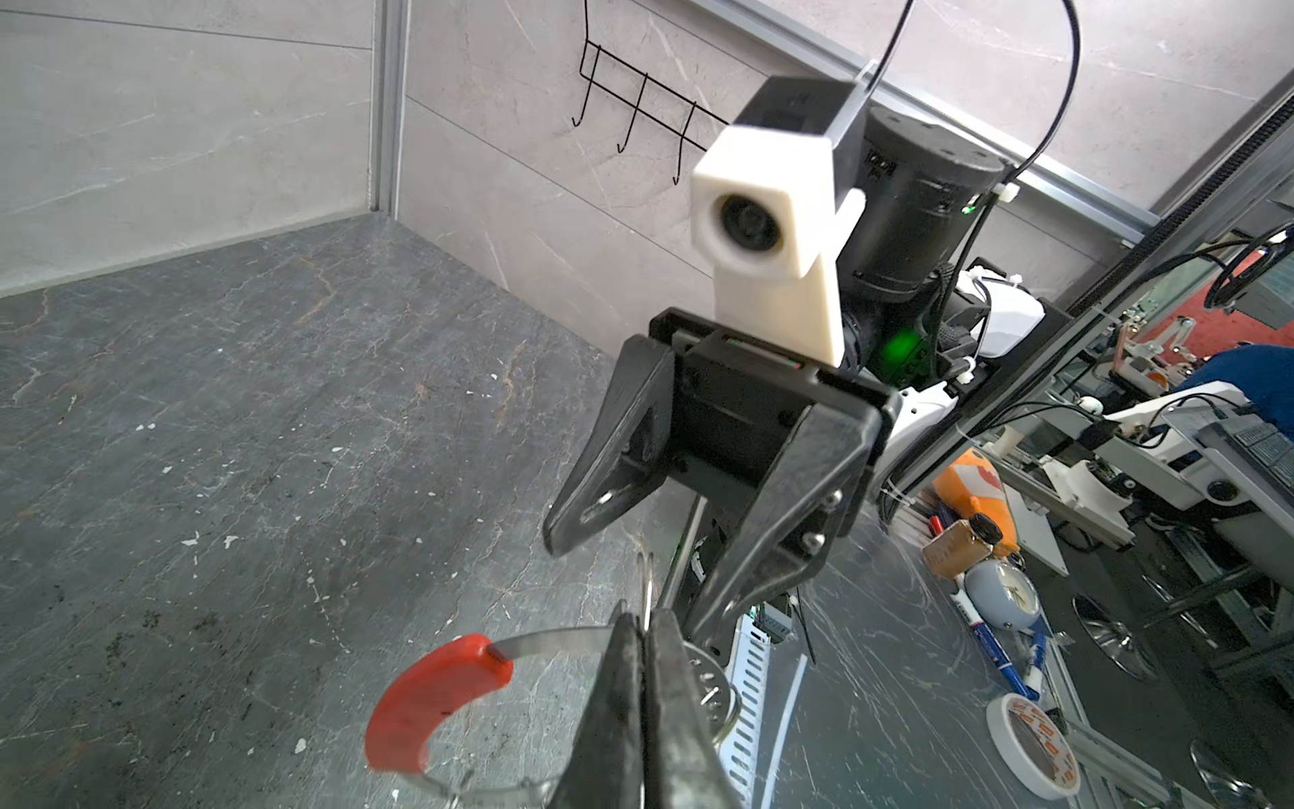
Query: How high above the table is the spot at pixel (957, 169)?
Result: 0.436m.
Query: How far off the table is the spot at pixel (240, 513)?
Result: 0.000m.
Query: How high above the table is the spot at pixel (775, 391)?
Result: 0.360m.
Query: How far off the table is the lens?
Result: 0.437m.
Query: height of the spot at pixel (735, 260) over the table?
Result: 0.394m.
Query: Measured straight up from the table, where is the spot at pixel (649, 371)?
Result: 0.347m.
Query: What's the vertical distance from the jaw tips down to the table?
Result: 0.345m.
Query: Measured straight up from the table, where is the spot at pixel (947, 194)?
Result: 0.428m.
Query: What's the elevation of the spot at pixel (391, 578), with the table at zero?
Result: 0.000m.
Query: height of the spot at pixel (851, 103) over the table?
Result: 0.438m.
